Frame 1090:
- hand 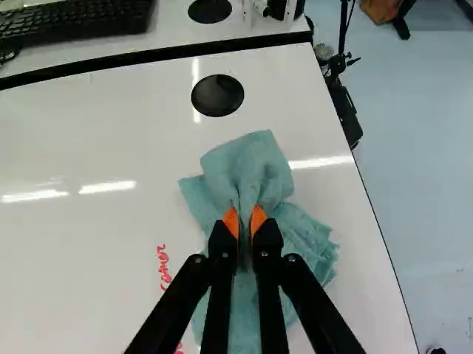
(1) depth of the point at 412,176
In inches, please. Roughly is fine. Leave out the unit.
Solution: 41
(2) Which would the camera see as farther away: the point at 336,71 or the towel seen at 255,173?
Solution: point at 336,71
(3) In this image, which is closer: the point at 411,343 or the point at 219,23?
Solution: point at 411,343
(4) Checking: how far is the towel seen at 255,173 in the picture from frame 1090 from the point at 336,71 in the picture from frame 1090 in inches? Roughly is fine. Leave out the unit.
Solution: 37
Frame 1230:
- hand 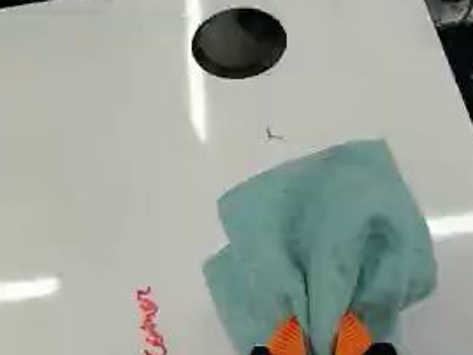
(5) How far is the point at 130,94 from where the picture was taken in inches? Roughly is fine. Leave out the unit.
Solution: 17
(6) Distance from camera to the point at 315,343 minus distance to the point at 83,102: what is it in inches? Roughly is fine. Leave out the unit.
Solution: -12
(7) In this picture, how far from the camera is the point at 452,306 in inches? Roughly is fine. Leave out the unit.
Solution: 11
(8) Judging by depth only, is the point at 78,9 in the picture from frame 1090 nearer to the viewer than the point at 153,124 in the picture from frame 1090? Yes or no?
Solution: No
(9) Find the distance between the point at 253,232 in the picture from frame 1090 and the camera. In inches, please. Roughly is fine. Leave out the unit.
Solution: 5
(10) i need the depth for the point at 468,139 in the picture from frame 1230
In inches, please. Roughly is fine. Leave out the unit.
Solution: 13
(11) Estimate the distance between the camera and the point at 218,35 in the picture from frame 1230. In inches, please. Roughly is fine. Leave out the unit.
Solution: 18
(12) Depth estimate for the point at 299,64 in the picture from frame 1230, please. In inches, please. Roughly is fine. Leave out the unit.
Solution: 16
